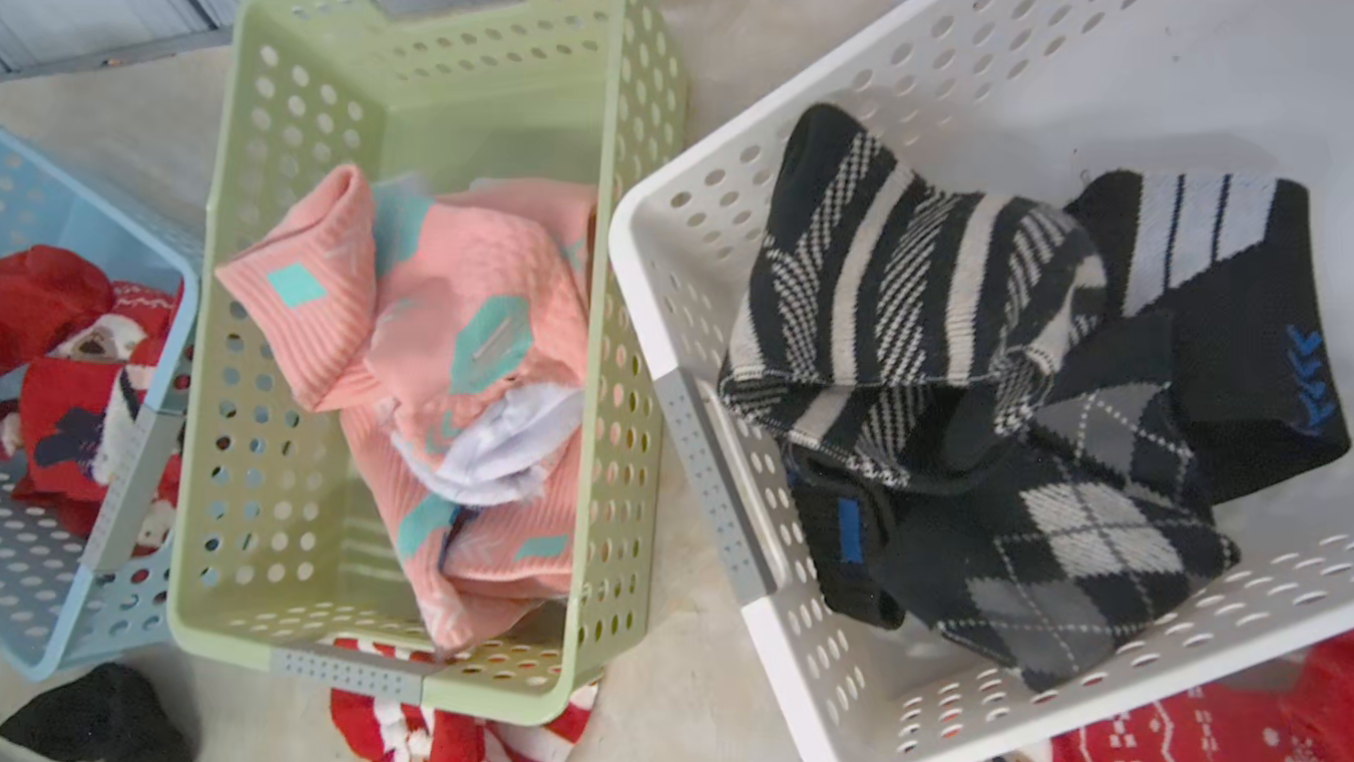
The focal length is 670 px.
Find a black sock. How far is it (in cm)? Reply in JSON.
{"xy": [90, 720], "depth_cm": 39.3}
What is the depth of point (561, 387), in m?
0.296
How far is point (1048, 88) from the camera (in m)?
0.278
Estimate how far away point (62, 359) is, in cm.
39.2
